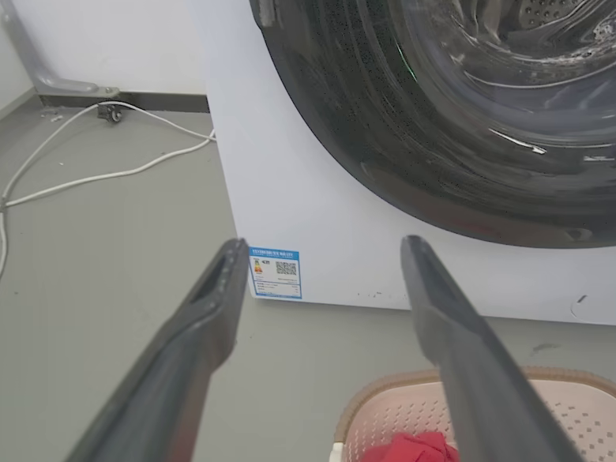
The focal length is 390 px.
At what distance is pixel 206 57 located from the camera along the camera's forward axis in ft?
1.07

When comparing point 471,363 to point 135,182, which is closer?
point 471,363

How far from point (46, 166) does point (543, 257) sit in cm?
102.7

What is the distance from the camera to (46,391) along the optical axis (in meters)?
0.54

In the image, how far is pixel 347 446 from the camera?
346 mm

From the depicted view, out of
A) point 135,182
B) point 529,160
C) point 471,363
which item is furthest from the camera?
point 135,182

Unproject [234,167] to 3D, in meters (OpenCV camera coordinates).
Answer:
(-0.077, -0.066, 0.412)

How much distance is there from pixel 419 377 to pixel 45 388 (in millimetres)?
505

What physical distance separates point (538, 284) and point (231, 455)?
436 millimetres

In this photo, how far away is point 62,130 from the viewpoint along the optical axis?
3.399 feet

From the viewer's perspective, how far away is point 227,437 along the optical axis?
0.48 m

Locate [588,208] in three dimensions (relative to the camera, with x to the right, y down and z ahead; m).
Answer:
(0.253, -0.020, 0.330)

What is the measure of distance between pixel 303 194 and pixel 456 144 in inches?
6.63

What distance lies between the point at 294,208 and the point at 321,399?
10.03 inches

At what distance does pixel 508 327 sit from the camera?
0.56 metres

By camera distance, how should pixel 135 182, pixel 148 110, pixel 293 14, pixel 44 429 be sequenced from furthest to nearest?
pixel 148 110
pixel 135 182
pixel 44 429
pixel 293 14

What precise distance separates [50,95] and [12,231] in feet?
1.58

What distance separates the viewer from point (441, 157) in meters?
0.33

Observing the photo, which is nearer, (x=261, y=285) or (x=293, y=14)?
(x=293, y=14)

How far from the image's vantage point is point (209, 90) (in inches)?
13.73

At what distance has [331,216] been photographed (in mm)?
441

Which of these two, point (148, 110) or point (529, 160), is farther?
point (148, 110)

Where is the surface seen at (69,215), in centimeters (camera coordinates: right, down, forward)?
(-47.6, -3.0, 79.9)
